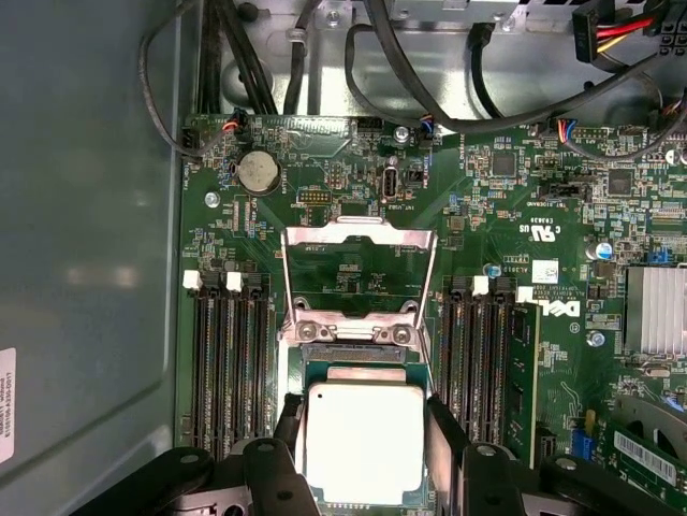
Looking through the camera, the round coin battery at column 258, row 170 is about 8.3 inches away.
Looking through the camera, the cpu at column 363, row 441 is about 5.8 inches away.
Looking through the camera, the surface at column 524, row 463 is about 7.5 inches away.
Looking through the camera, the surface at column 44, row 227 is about 4.9 inches away.
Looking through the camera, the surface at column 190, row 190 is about 8.6 inches away.
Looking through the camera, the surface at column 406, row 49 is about 9.1 inches away.
